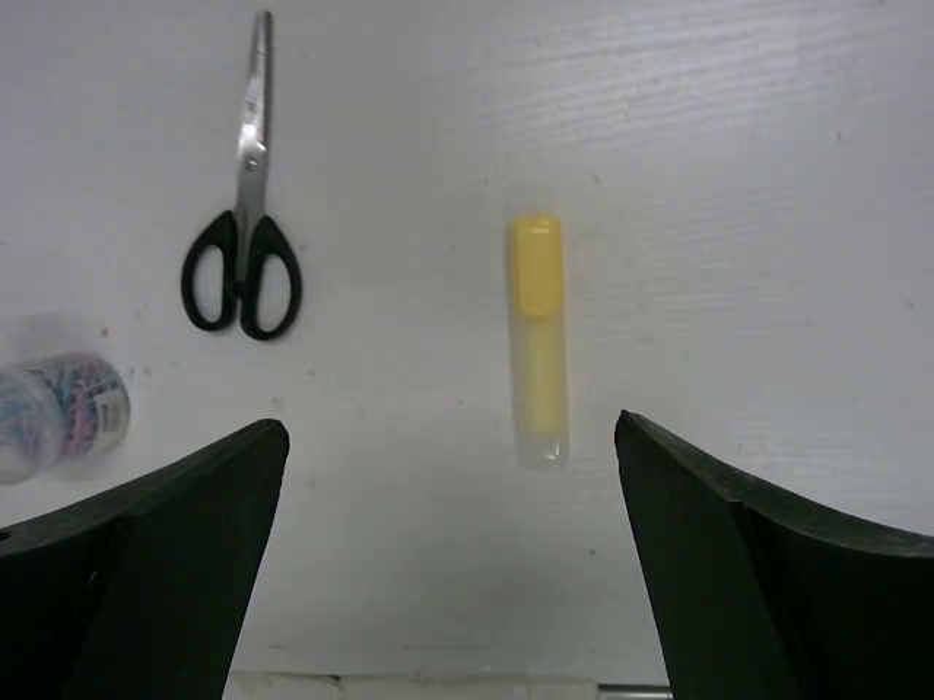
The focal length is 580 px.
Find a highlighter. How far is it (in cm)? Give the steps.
Location: (536, 343)
Endpoints: (533, 215), (542, 467)
Apparent size = sqrt((542 - 533)^2 + (467 - 215)^2) = 252 px
True size ≈ 12.0 cm
Depth = focal length * true size / apparent size = 580 * 12.0 / 252 = 27.6 cm
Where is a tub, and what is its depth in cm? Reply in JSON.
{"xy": [59, 413], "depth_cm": 28.1}
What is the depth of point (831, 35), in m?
0.233
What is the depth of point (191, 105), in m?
0.285
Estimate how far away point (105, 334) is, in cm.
31.6
